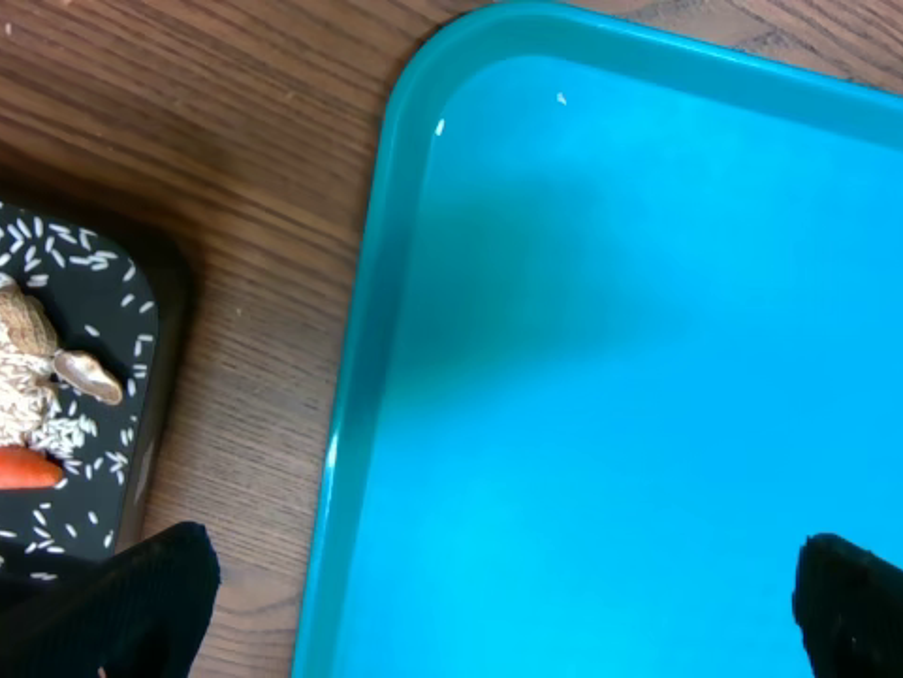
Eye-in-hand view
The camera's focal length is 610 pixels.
left or right from the jaws to the teal tray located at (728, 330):
right
the teal tray distance to camera:
9.4 in
